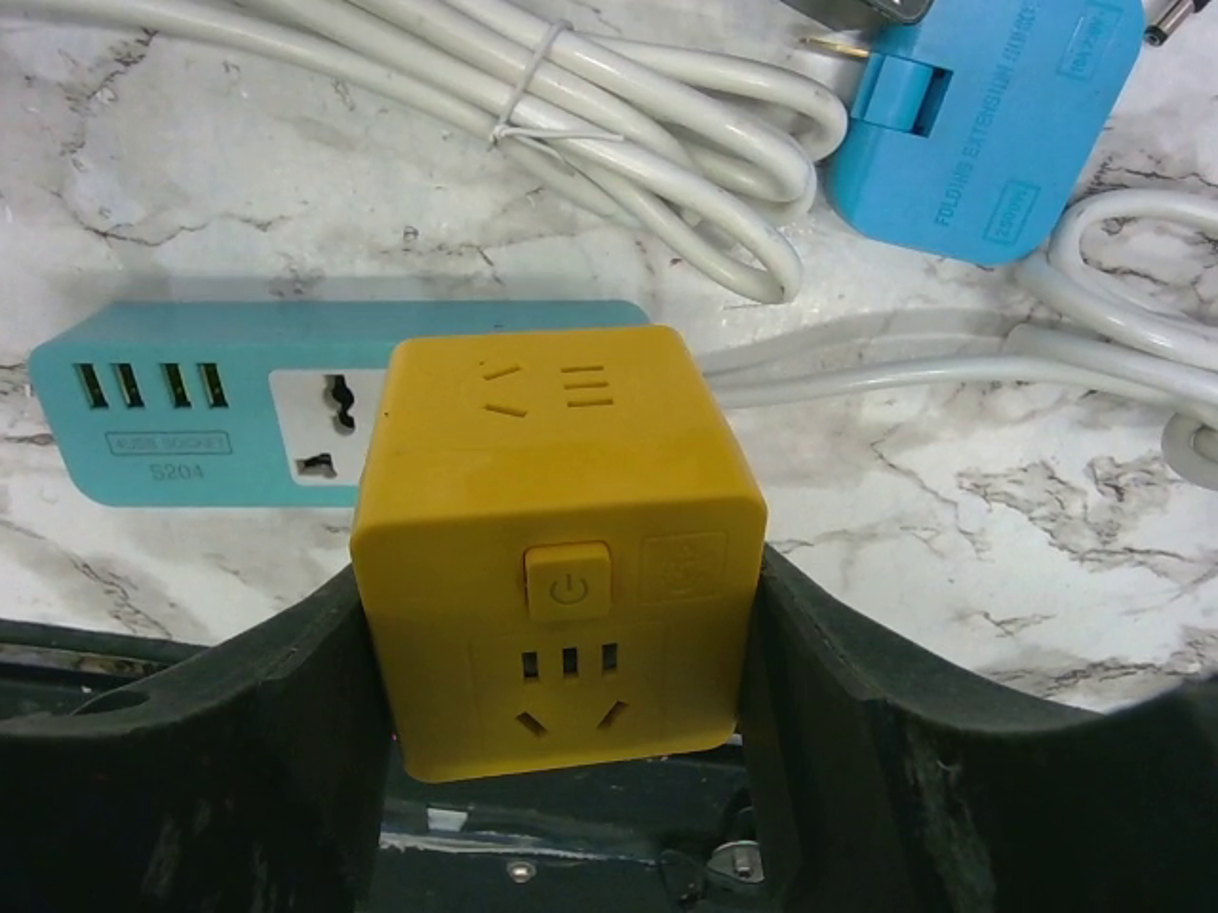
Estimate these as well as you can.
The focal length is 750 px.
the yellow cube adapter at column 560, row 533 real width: 58 millimetres
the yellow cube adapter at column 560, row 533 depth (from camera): 104 millimetres
